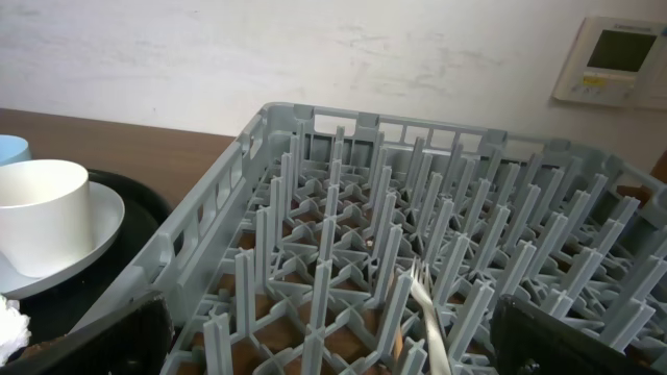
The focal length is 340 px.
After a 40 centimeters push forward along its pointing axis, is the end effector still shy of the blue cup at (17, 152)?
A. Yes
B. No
B.
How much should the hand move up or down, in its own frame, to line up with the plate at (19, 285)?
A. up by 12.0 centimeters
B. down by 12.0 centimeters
B.
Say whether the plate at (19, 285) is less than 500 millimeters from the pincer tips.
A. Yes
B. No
A.
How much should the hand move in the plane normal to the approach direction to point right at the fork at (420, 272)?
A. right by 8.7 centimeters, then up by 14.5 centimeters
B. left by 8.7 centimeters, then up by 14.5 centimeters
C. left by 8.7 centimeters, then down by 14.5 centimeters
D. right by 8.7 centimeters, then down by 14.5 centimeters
D.
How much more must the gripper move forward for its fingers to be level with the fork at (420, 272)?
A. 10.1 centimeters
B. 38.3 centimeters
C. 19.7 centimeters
C.
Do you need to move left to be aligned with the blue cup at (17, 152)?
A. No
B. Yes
B.
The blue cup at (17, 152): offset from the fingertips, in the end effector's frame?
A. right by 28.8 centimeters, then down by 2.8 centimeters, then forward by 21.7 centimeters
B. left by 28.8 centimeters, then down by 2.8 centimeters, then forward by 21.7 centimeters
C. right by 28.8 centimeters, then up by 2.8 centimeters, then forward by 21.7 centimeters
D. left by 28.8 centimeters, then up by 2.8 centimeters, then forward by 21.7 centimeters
B.
